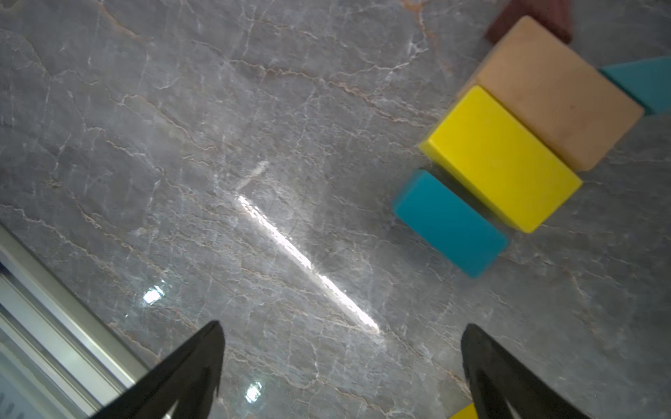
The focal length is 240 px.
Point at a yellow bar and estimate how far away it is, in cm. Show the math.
Pixel: (500, 157)
Opposite edges: (447, 114), (553, 212)
Size in pixels = sqrt((553 - 447)^2 + (212 - 114)^2) = 144 px
Physical size: about 6.1 cm
Depth = focal length * physical size / size in pixels = 240 * 6.1 / 144 = 10.2 cm
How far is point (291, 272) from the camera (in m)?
0.155
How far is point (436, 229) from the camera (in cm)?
11.4
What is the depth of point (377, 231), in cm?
14.4
